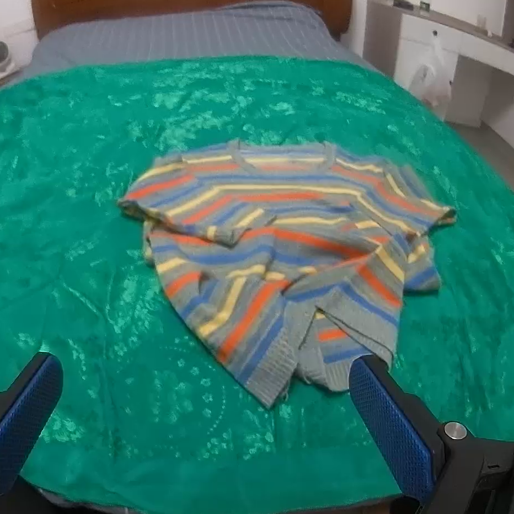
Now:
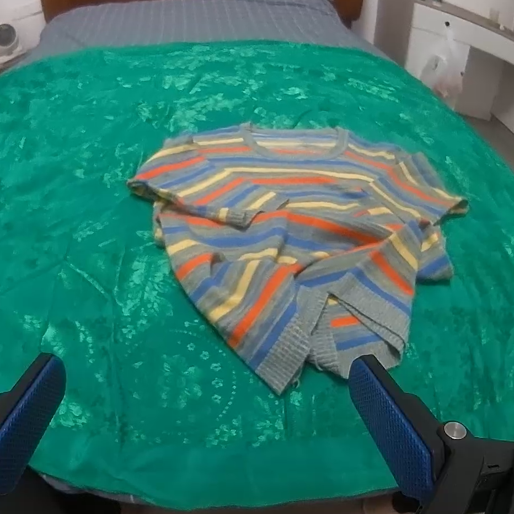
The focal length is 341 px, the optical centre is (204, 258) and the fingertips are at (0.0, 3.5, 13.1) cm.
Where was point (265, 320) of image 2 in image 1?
[253, 336]
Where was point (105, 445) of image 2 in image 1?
[99, 459]
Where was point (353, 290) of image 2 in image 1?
[340, 303]
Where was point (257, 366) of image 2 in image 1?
[246, 380]
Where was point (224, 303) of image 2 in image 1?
[213, 319]
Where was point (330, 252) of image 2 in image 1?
[316, 267]
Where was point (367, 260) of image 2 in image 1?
[353, 274]
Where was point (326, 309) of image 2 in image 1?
[314, 323]
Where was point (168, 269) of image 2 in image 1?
[158, 288]
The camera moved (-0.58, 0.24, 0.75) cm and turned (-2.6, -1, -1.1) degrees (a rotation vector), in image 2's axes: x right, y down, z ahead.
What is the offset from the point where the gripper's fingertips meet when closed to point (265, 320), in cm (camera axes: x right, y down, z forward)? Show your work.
In image 1: (253, 336)
Lens distortion: small
With the camera's turn undone = (253, 336) rotated by (2.6, 1, 1.1) degrees = (257, 321)
Shift in x = 257 - 265 = -8 px, too small to triangulate
Depth by eye ≈ 28.3 cm
Right of the camera ≈ 5.2 cm
Down from the camera ≈ 5.3 cm
From the fingertips = (right, down, depth) - fingertips = (5.2, 5.3, 28.3) - (0.0, 3.5, 13.1) = (5.2, 1.8, 15.2) cm
Would the fingertips close on that exact spot? no
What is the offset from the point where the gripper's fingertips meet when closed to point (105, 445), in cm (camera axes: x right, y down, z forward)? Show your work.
In image 1: (99, 459)
Lens distortion: too large to triangulate
Depth by eye ≈ 24.7 cm
Right of the camera ≈ -8.4 cm
Down from the camera ≈ 15.8 cm
From the fingertips = (right, down, depth) - fingertips = (-8.4, 15.8, 24.7) - (0.0, 3.5, 13.1) = (-8.4, 12.3, 11.6) cm
Would the fingertips close on that exact spot? no
